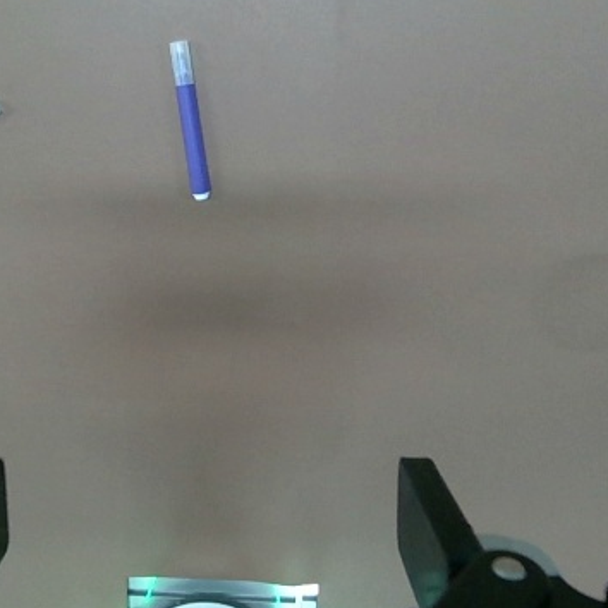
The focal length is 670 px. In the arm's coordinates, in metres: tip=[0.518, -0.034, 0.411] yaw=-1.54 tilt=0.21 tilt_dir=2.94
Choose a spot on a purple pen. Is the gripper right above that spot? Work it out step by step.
Purple pen: at (181, 52)
Going straight down, the gripper lands at: (256, 156)
Offset right in the image ≈ -0.059 m
Offset up in the image ≈ 0.086 m
Image right, in the arm's axes = (cos(yaw), sin(yaw)) = (cos(-1.54), sin(-1.54)) = (0.031, -1.000)
Image up, in the arm's axes = (-sin(yaw), cos(yaw)) = (1.000, 0.031)
Move = offset right × image right + offset up × image up = -0.059 × (0.031, -1.000) + 0.086 × (1.000, 0.031) = (0.084, 0.062) m
Goal = tip + move = (0.518, -0.034) + (0.084, 0.062) = (0.602, 0.028) m
Length of the move = √(0.084² + 0.062²) = 0.104 m
Lined up (within 0.02 m)? 0.104 ≥ 0.02, so no
